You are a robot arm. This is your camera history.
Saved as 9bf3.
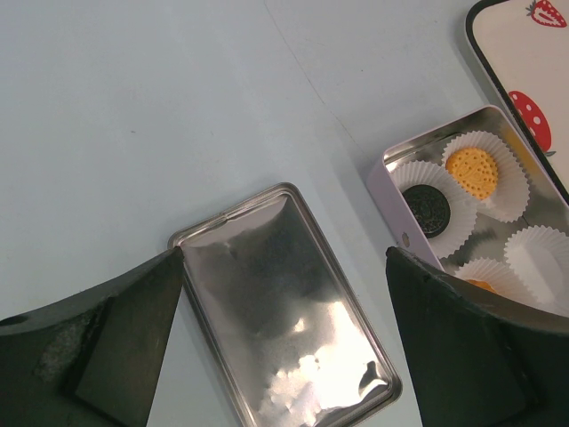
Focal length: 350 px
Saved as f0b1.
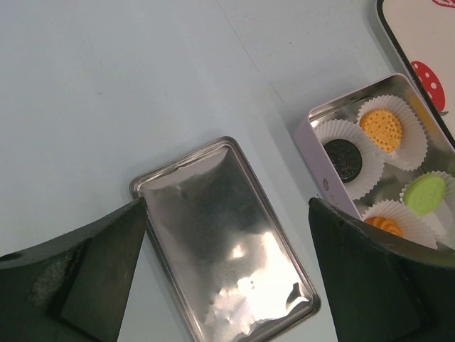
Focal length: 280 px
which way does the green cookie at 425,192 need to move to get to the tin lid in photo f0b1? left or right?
Left.

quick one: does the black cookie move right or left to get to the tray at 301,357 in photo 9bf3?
Left.

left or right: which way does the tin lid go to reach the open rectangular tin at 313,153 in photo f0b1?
Right.

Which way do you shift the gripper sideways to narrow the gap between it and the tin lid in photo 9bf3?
Right.

